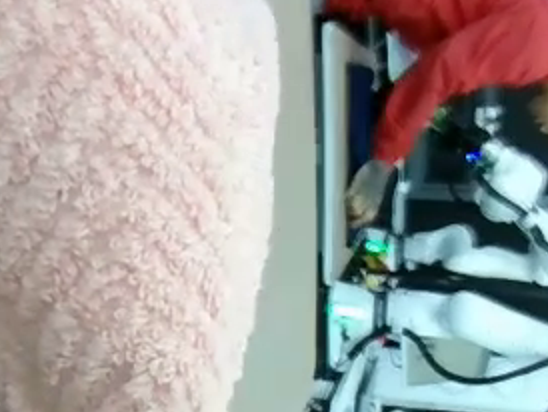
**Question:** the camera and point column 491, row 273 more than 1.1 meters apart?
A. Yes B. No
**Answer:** A

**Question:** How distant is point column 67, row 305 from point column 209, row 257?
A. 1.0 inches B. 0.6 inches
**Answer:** A

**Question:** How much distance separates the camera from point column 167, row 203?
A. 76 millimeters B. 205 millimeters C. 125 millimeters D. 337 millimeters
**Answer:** C

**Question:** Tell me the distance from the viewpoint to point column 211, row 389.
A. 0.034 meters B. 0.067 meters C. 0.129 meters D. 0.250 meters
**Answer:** C

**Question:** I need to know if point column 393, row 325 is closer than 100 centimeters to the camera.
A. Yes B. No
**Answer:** B

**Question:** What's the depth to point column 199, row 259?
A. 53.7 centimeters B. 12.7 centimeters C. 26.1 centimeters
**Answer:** B

